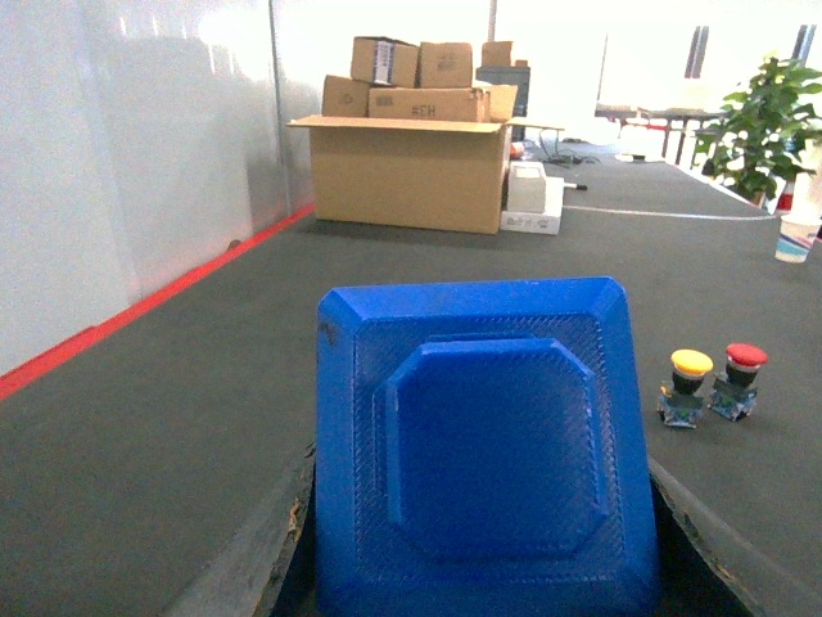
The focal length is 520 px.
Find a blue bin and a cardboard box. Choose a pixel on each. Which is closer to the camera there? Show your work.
Blue bin: at (483, 482), depth ≈ 6.8 cm
Cardboard box: at (383, 61), depth ≈ 119.8 cm
Comparison: 6.8 < 119.8
Answer: blue bin
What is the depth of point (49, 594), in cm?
37.5
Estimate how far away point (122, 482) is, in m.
0.475
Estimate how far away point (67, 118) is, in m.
0.703
